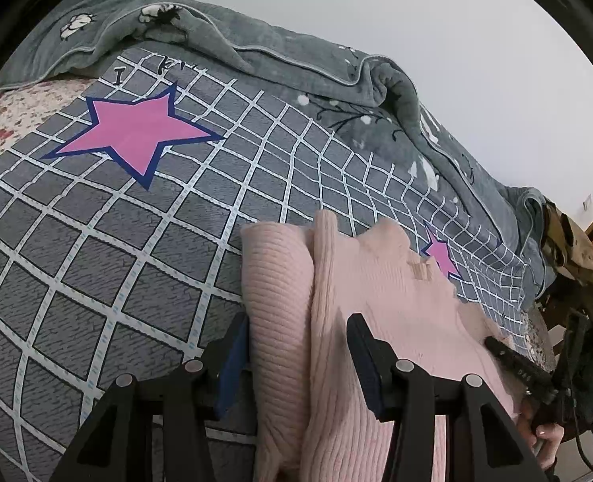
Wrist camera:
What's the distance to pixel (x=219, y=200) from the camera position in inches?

The z-distance from the camera to pixel (x=219, y=200) is 7.3 in.

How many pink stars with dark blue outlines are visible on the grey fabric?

There are two pink stars with dark blue outlines.

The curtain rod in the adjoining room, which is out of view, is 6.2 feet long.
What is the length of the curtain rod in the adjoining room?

6.2 feet

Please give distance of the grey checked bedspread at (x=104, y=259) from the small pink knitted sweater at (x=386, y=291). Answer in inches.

The real-world distance between the grey checked bedspread at (x=104, y=259) and the small pink knitted sweater at (x=386, y=291) is approximately 7.7 in.

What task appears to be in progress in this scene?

Handling or folding a garment

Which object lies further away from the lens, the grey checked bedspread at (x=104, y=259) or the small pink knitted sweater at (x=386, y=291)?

Between the grey checked bedspread at (x=104, y=259) and the small pink knitted sweater at (x=386, y=291), the more distant from the lens is the small pink knitted sweater.

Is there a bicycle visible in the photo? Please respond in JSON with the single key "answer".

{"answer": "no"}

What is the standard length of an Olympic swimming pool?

An Olympic swimming pool is 50 metres long.

